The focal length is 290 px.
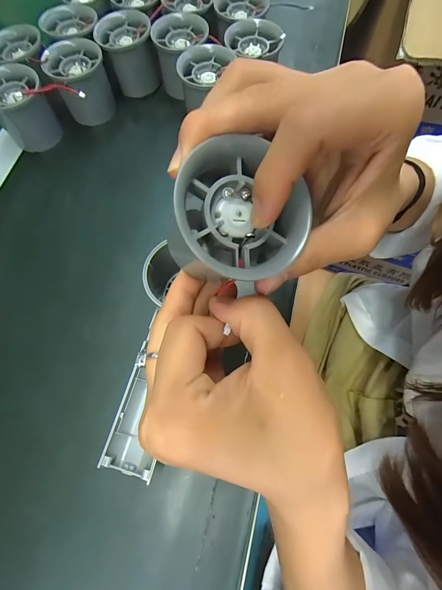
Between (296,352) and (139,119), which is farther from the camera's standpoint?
(139,119)

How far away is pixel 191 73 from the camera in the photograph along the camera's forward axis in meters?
0.272

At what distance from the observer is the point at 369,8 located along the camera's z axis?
0.348 metres

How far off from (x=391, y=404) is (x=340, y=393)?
58 millimetres

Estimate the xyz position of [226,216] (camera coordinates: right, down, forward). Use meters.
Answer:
(0.002, -0.032, 0.121)

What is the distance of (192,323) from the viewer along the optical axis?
11.9cm

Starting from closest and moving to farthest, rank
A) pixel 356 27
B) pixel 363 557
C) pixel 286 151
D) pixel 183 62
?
pixel 286 151 → pixel 363 557 → pixel 183 62 → pixel 356 27

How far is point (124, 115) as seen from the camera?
316mm

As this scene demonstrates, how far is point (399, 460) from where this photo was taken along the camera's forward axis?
234 mm

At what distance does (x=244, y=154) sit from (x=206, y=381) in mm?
90

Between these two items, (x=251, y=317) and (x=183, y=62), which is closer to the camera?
(x=251, y=317)

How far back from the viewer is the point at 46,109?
289 mm

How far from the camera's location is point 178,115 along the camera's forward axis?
0.307 meters

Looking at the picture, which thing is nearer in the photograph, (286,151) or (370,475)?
(286,151)

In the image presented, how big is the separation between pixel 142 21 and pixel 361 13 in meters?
0.265

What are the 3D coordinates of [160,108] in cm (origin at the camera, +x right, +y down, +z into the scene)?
(-6.6, -20.3, 31.9)

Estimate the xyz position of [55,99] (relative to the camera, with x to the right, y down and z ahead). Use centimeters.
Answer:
(-16.5, -19.4, 29.2)

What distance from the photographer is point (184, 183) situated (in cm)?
10.7

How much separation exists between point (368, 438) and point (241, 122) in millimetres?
322

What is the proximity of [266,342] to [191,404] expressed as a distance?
0.035 metres

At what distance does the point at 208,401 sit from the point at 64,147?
1.064ft

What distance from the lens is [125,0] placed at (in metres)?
0.319

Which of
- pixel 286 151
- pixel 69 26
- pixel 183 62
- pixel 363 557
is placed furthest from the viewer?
pixel 69 26
